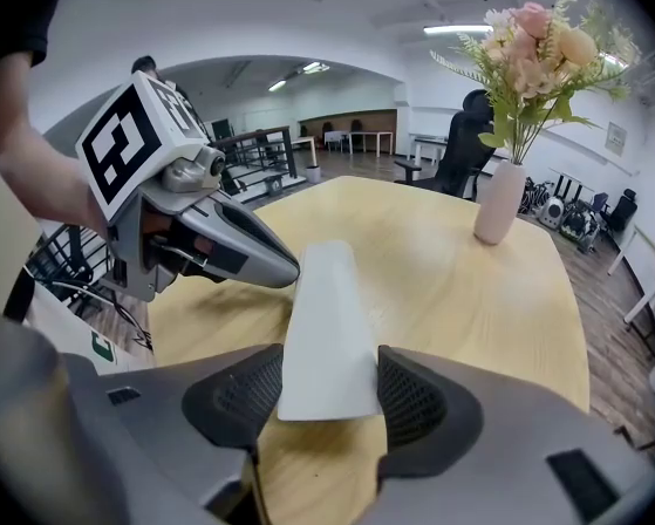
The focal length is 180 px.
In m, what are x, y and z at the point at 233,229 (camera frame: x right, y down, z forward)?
(-0.068, -0.024, 0.120)

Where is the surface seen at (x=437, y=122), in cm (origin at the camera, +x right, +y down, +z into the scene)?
(271.1, -346.3, 327.0)

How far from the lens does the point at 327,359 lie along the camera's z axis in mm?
98

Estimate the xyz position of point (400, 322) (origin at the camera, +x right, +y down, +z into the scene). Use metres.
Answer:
(0.065, 0.055, 0.149)

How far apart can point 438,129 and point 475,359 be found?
537.0 centimetres

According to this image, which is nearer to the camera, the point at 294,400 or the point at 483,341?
the point at 294,400

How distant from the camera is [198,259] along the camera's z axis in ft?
0.343

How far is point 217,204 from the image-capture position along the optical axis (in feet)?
0.396

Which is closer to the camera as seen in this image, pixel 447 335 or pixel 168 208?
pixel 168 208

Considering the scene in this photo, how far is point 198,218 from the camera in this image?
3.76 inches

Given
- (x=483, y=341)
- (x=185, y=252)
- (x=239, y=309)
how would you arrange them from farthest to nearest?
(x=239, y=309) > (x=483, y=341) > (x=185, y=252)

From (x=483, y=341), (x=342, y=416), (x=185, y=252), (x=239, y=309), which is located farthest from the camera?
(x=239, y=309)

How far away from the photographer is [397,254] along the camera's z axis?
0.733 ft

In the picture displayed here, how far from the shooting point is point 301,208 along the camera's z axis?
37.6cm

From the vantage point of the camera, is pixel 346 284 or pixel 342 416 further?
pixel 346 284

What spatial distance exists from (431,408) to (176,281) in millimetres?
315

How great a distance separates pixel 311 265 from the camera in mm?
147

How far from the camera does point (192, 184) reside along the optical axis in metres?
0.097

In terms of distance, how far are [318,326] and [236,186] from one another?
127.40 inches

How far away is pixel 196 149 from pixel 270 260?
0.097 meters

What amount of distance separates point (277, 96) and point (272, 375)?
23.092 ft

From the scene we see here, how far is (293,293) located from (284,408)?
0.120 m

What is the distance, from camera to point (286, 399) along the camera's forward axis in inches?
3.25
